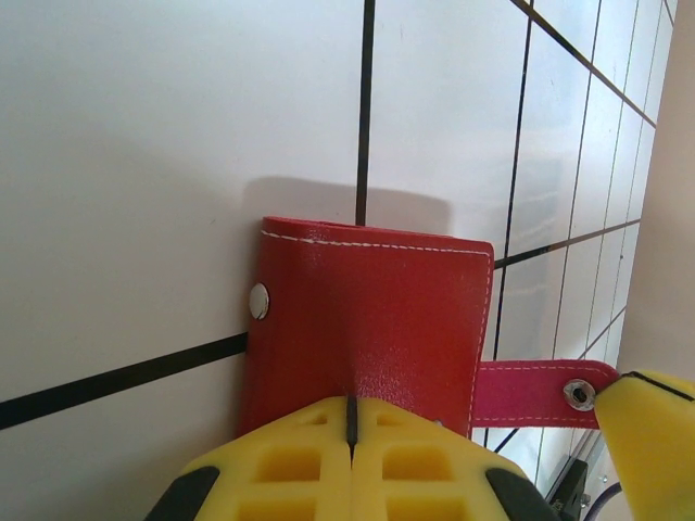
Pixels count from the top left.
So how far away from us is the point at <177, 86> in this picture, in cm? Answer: 6.9 cm
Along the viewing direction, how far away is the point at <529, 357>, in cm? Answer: 23.5 cm
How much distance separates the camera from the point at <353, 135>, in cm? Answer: 10.2 cm
